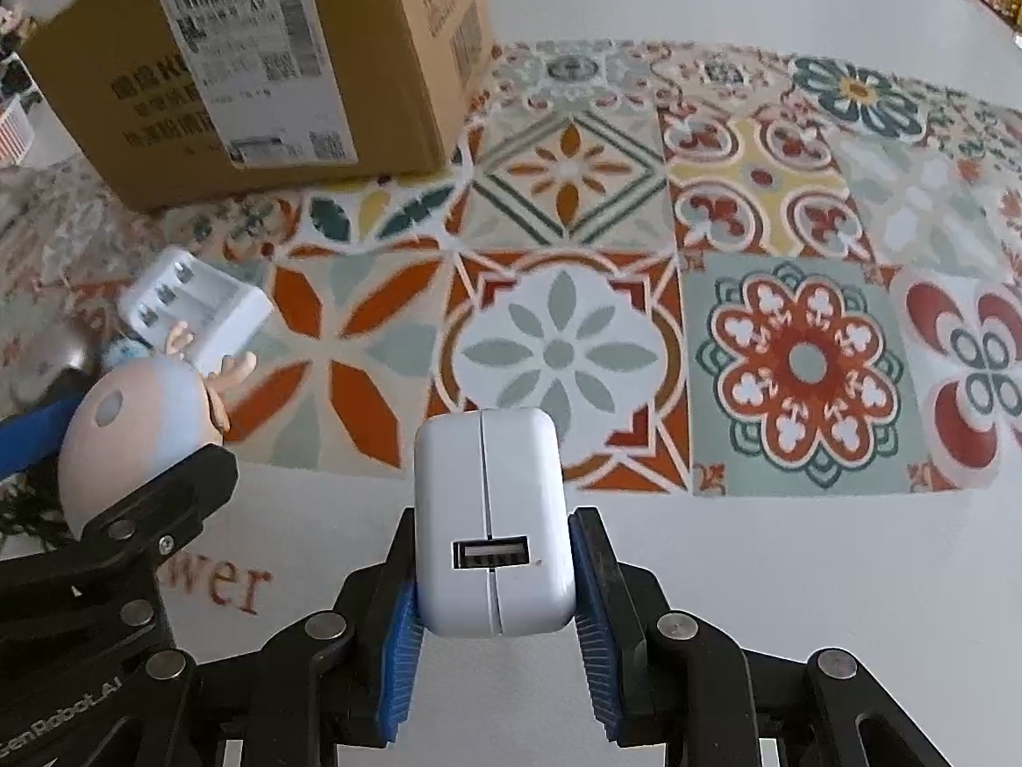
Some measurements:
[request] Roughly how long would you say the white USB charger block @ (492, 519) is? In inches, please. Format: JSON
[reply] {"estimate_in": 1.7}
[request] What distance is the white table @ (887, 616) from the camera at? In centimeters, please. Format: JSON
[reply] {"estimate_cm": 12.7}
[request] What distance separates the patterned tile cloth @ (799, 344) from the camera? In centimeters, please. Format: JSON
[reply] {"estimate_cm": 17.6}
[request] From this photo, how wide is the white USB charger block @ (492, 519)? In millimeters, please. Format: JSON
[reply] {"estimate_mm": 27}
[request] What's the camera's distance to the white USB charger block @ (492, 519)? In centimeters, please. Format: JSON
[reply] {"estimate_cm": 9.5}
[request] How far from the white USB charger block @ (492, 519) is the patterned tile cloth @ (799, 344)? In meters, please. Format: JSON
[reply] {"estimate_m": 0.143}
